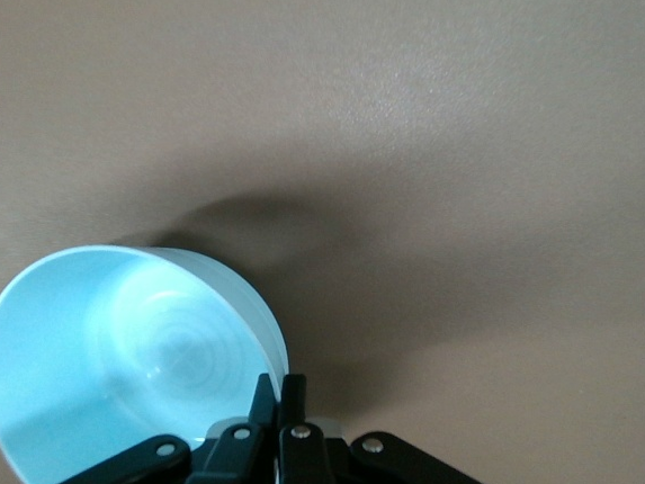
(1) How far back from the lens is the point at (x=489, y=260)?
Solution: The depth is 18.5 cm.
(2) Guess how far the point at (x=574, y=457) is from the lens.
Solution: 20.2 cm from the camera.
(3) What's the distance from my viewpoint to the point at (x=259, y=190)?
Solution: About 18.4 cm from the camera.
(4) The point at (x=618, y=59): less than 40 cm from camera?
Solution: yep
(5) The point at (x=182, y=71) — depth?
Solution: Its depth is about 17.5 cm.
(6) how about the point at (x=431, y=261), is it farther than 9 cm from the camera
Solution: yep
